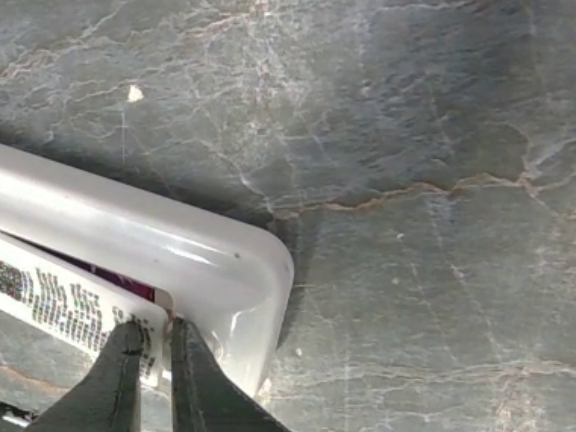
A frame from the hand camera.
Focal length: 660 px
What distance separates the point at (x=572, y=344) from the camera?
15.0 centimeters
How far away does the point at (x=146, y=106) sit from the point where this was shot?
15.0 centimeters
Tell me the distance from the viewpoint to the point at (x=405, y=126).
13.7 centimeters
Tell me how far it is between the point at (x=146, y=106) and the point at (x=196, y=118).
1.3 centimeters
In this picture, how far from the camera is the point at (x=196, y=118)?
14.8 centimeters
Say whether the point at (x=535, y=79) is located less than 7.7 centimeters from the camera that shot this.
No
